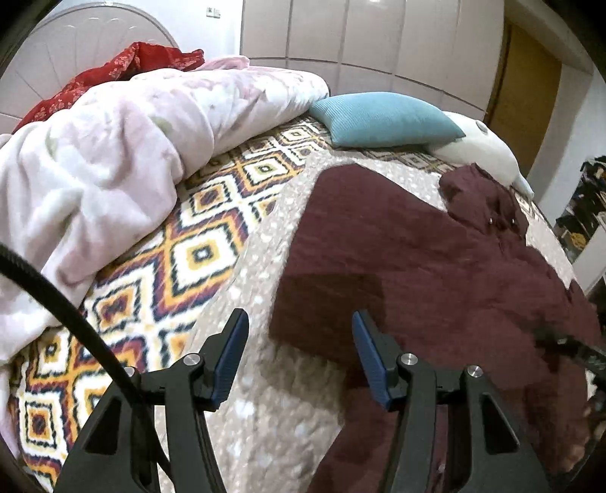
greater camera distance (the pink-white duvet at pixel column 114, row 159, the spot at pixel column 392, row 167) = spot at pixel column 392, row 167
farther from lens, the diamond-patterned blanket at pixel column 197, row 235 or the spot at pixel column 190, row 329 = diamond-patterned blanket at pixel column 197, row 235
the white plush at pixel column 485, row 148 behind the beige speckled cover at pixel column 261, row 266 (depth) (cm) = 24.3
the teal pillow at pixel column 383, row 118 camera range (cm) = 51.6
